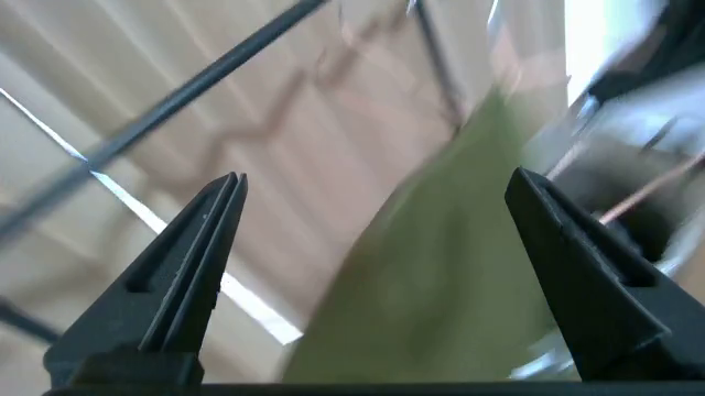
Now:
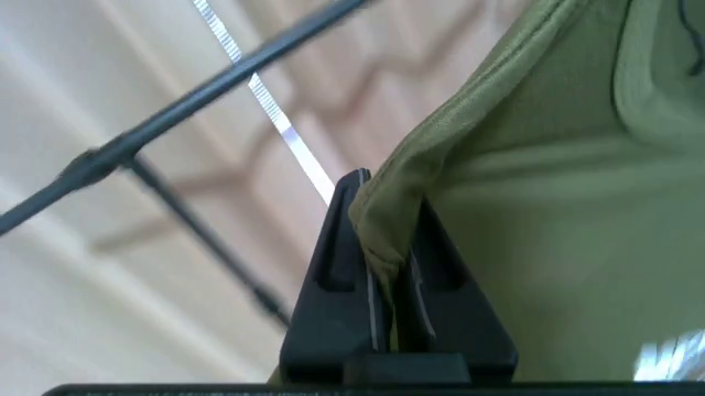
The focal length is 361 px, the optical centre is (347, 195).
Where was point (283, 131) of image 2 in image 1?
[142, 215]
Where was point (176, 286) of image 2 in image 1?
out of view
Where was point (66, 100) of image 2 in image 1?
out of view
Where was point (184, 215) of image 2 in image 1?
[38, 329]
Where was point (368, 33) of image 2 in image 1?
[207, 114]
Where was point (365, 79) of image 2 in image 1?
[214, 153]
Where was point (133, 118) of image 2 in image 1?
out of view
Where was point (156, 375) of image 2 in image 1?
out of view
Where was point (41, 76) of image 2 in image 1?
out of view
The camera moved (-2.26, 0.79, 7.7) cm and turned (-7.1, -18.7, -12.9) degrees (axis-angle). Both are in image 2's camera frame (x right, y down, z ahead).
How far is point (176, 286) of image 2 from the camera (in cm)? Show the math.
In image 1: out of view, so can't triangulate
Depth ~ 72.3 cm
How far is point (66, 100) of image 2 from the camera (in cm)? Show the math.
In image 1: out of view, so can't triangulate
Depth ~ 52.1 cm
